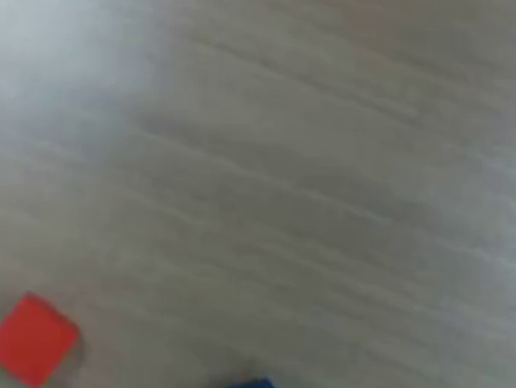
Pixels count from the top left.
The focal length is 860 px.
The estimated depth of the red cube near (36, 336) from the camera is 312 millimetres.
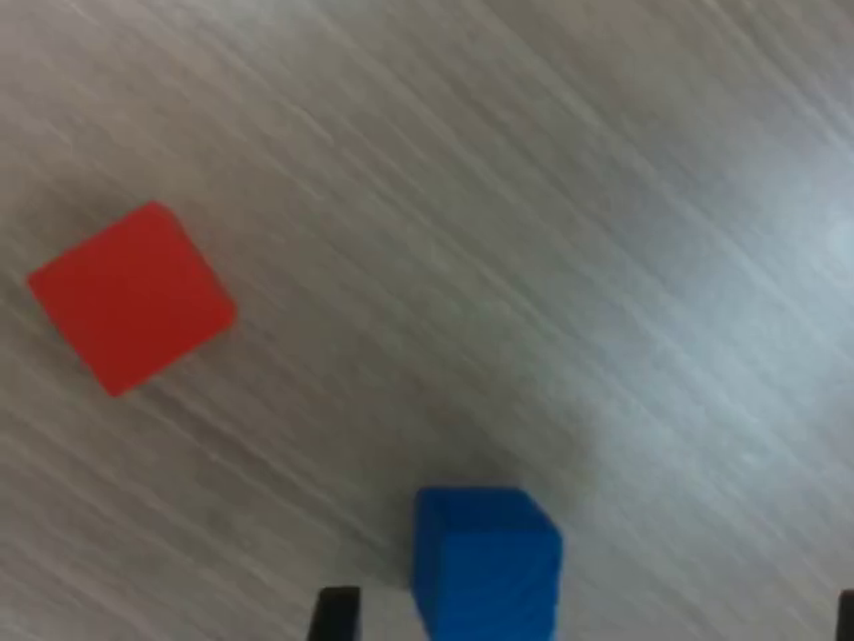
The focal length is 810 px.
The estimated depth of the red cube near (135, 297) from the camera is 141 millimetres.
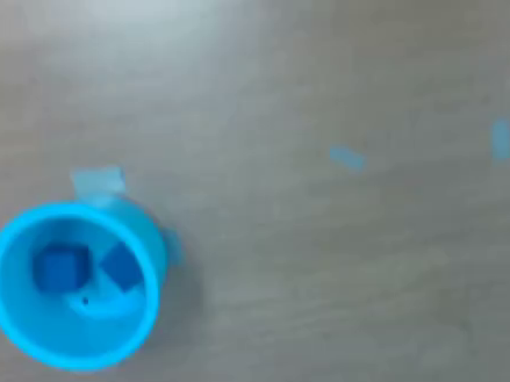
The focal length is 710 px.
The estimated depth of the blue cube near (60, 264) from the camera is 445 millimetres.
